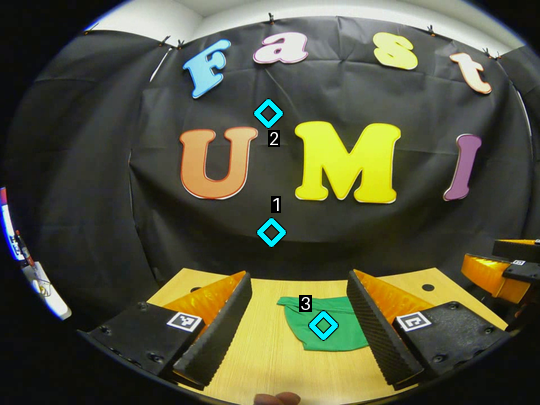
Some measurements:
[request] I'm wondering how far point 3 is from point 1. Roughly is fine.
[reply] 0.34 m.
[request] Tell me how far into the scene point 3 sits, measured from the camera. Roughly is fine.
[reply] 0.34 m.
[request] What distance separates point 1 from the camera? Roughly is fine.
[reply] 0.53 m.
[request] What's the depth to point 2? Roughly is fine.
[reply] 0.49 m.
